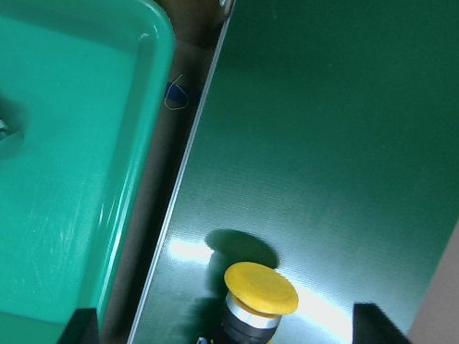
Relative to my gripper, is the yellow button at <261, 288> on the left or the right?
Answer: right
i need the depth for the yellow button at <261, 288>
Answer: 21.6 cm
